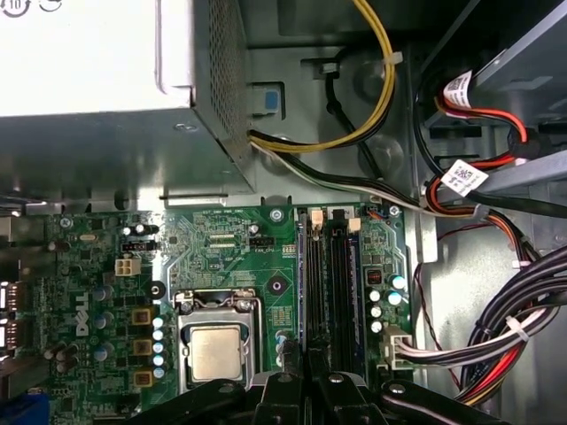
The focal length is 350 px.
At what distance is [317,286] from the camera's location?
0.687 ft

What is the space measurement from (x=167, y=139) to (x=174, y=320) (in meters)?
0.145

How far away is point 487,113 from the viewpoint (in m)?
0.153

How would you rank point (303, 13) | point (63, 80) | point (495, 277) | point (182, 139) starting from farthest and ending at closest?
point (495, 277) → point (303, 13) → point (182, 139) → point (63, 80)

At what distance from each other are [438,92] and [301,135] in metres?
0.086

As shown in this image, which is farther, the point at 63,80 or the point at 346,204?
the point at 346,204

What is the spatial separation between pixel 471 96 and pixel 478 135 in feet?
0.222

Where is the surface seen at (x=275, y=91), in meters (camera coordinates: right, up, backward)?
(-0.004, 0.085, -0.236)

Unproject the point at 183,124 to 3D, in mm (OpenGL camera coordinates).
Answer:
(-25, 24, -89)

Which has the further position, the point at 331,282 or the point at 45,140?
the point at 331,282

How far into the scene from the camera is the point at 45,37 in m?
0.080

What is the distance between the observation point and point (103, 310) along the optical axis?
217 mm

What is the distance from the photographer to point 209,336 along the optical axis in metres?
0.209

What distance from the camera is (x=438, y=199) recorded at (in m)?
0.194

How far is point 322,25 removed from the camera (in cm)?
21.4

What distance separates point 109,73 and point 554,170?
0.427 feet

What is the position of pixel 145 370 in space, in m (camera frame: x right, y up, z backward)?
(-0.082, -0.092, -0.208)

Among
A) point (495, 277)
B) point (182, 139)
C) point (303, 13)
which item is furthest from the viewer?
point (495, 277)

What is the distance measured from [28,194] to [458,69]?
0.233 metres

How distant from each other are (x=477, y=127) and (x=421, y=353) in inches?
5.80

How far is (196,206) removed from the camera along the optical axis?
22.4 cm

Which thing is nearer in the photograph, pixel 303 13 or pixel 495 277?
pixel 303 13

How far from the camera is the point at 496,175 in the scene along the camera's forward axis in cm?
13.9
